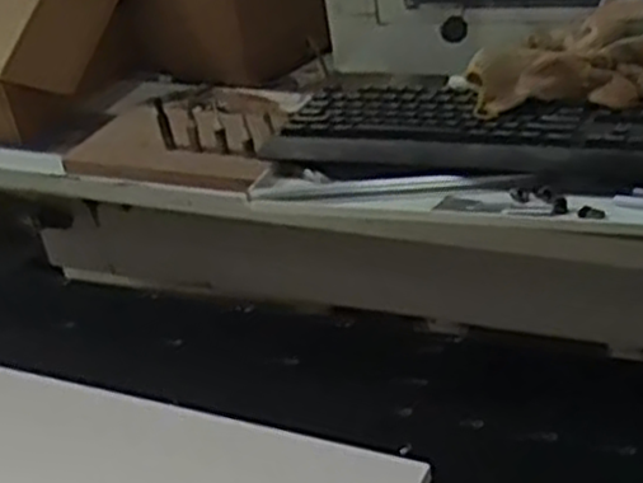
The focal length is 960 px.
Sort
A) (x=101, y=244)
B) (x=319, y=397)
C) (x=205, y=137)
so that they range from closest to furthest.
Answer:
(x=319, y=397) → (x=205, y=137) → (x=101, y=244)

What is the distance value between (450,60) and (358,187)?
0.669ft

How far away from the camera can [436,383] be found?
94.8cm

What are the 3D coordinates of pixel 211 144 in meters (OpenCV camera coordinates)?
(-0.121, -0.108, 1.097)

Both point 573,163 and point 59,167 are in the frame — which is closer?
point 573,163

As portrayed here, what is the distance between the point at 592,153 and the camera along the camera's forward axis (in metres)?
0.816

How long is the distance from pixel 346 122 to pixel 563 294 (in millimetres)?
482

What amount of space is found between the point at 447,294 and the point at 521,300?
0.123m

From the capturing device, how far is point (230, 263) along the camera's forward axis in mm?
1559

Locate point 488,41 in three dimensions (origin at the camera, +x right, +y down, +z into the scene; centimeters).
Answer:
(16.8, -20.1, 96.4)

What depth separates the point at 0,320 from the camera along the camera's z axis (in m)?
1.148

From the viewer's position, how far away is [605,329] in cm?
127.5

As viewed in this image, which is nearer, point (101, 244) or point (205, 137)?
point (205, 137)

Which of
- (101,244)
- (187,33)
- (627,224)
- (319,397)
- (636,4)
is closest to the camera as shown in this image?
(627,224)

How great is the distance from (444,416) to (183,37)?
69.2 cm

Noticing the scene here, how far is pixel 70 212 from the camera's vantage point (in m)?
1.562

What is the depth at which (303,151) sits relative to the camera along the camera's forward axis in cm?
90.4

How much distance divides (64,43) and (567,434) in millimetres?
763

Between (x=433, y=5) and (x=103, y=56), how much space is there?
0.473 meters

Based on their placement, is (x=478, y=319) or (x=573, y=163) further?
(x=478, y=319)

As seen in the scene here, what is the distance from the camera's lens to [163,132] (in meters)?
1.118

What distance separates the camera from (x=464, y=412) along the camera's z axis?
2.973 feet

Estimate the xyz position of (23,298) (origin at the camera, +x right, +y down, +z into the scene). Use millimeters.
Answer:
(-355, 69, 1189)
